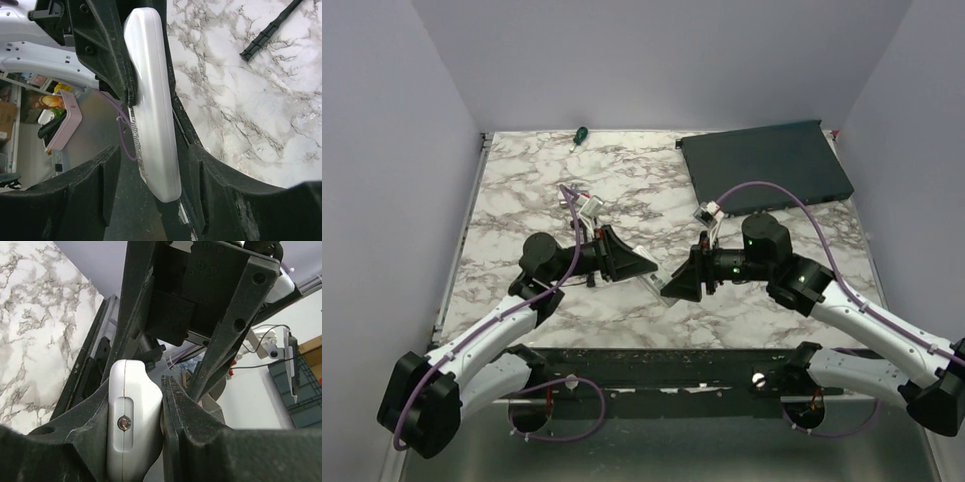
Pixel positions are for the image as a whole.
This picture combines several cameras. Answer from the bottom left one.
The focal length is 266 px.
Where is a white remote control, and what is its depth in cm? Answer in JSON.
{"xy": [133, 413], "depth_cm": 9.1}
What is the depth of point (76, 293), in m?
0.646
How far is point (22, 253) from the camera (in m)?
0.547
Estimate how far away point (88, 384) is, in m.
0.517
